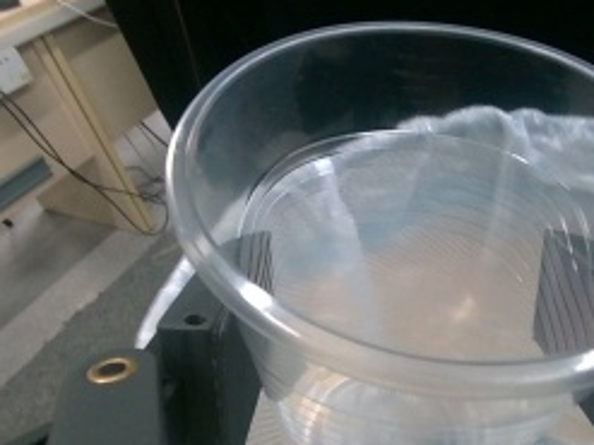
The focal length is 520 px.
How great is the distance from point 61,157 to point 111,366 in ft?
5.219

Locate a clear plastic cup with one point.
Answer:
(446,251)

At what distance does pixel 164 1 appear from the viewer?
131.7cm

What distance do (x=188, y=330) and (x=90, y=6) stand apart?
1.614 m

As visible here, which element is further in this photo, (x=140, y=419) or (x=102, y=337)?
(x=102, y=337)

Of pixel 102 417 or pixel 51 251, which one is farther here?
pixel 51 251

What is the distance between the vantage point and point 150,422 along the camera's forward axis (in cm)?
6.2

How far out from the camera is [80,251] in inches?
72.30

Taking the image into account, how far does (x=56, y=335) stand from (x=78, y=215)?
1.928 feet

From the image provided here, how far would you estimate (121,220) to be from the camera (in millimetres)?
1828

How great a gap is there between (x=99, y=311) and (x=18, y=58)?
2.286ft

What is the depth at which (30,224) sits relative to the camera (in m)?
2.043

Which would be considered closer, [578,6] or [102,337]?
[578,6]

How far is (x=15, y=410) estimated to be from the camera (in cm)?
135.2

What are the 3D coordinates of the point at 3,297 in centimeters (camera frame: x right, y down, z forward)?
(-91.7, 23.7, 174.0)

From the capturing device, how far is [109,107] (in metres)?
1.609

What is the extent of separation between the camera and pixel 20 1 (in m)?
1.440

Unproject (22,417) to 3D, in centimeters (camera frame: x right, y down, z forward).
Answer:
(-66.3, 47.6, 132.8)
